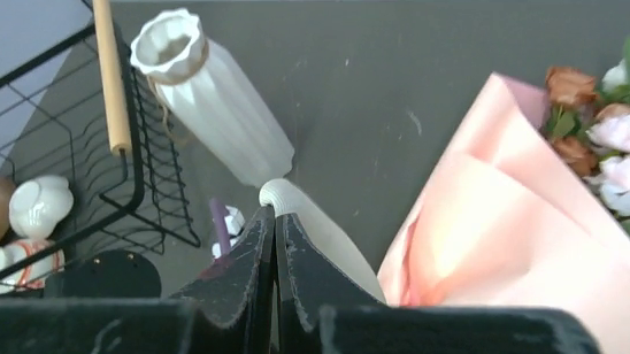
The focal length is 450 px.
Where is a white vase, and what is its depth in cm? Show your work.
Location: (197, 79)
Edges: (184, 123), (245, 76)
Size in pixels = sqrt((245 - 184)^2 + (123 - 76)^2) = 77 px
Actual size ≈ 7.5 cm
Distance from the camera = focal length * actual size / size in pixels = 450 * 7.5 / 77 = 43.8 cm
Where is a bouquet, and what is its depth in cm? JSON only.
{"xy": [600, 127], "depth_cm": 38.7}
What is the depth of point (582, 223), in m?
0.347
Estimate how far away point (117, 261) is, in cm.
30.6
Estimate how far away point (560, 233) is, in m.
0.346
